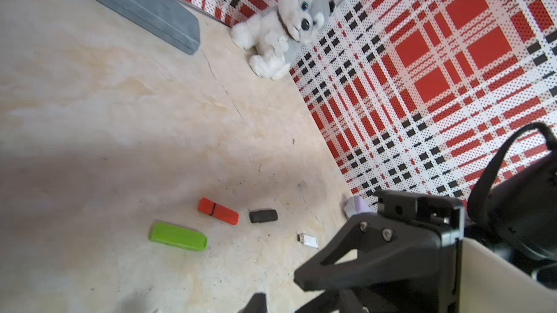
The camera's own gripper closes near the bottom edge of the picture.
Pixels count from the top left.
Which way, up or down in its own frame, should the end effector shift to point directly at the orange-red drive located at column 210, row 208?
Down.

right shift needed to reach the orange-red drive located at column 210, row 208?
No

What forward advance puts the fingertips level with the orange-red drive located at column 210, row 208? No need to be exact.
About 0.17 metres.

